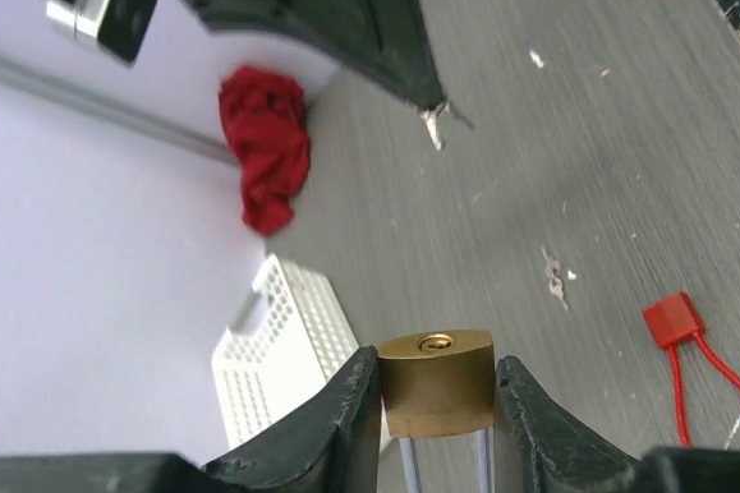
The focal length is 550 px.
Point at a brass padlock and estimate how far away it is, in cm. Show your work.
Position in the image: (435, 363)
Edge pixels: (434, 332), (442, 435)
Size in pixels = √((442 - 434)² + (435 - 332)²) = 103 px
Real size ≈ 2.7 cm
Depth = focal length × real size / size in pixels = 550 × 2.7 / 103 = 14.4 cm
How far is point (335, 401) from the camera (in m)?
0.105
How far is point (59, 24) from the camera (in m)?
0.235
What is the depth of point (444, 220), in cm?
61.0
